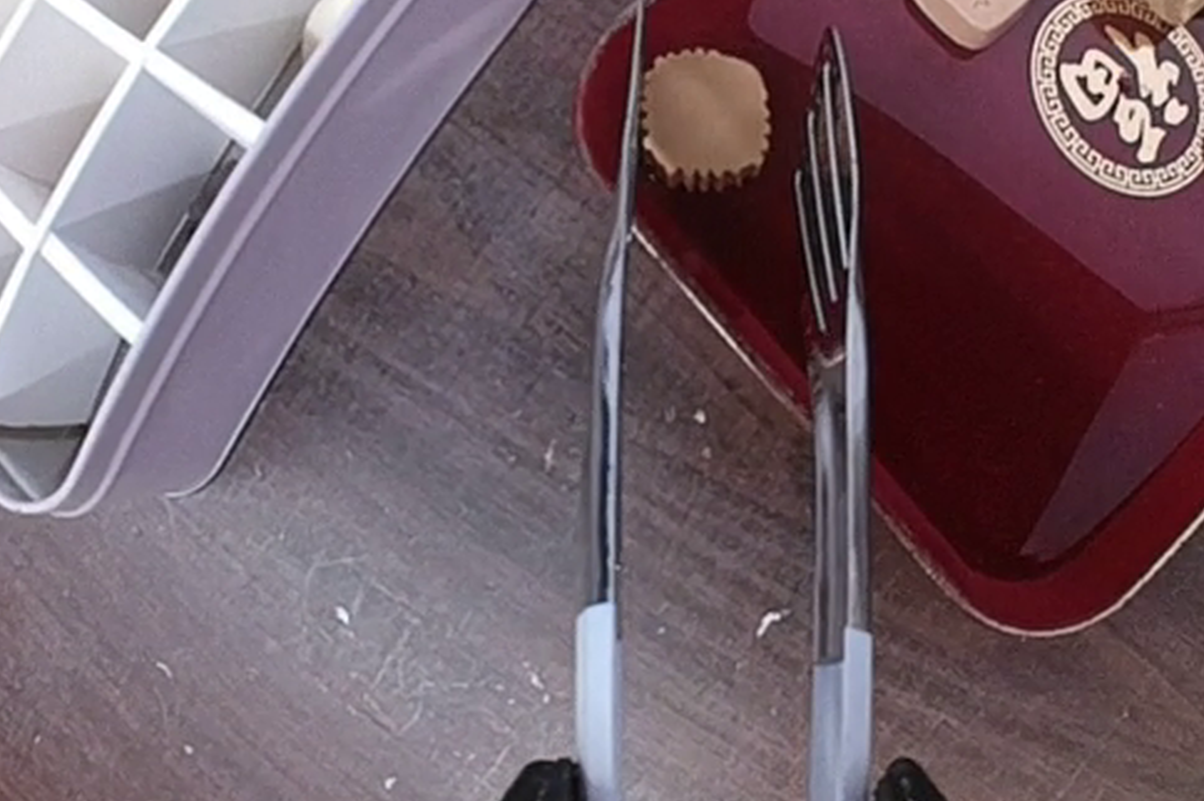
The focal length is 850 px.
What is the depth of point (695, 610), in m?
0.184
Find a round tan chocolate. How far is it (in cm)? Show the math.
Position in the image: (705, 98)
Edge pixels: (706, 50), (706, 190)
Size in the image = 190 - 50 = 140 px
Actual size ~ 3.0 cm
Distance = focal length * actual size / size in the image = 850 * 3.0 / 140 = 18.2 cm
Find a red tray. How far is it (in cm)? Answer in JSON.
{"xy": [1098, 347], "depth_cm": 18.6}
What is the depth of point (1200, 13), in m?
0.190
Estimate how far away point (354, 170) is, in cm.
16.7
